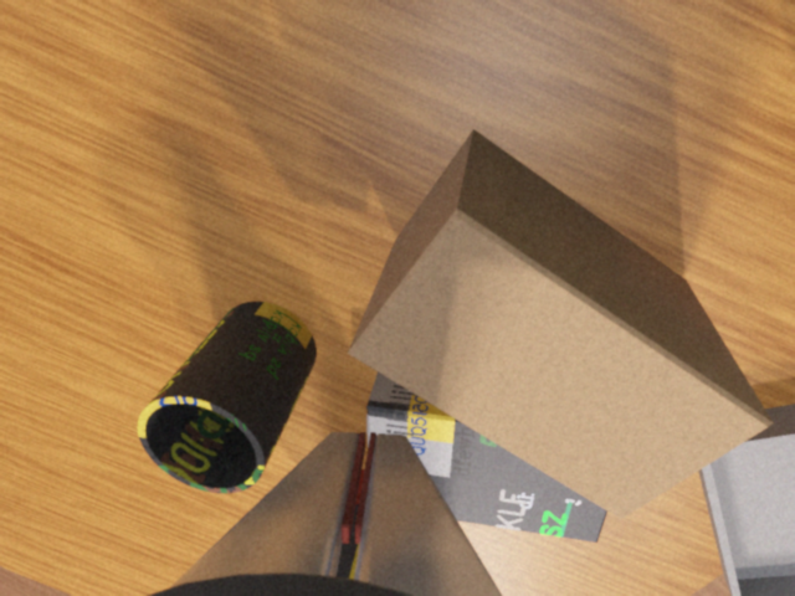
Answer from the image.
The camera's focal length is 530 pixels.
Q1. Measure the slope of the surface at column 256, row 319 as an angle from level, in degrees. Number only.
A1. 89

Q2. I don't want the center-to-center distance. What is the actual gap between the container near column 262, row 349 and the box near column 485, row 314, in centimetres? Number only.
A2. 4.0

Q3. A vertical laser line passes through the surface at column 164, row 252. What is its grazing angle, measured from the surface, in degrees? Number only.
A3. 90

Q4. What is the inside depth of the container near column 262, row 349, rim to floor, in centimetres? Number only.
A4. 4.0

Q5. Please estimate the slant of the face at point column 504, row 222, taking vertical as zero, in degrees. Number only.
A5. 0

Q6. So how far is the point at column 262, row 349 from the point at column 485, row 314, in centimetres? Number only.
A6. 7.4

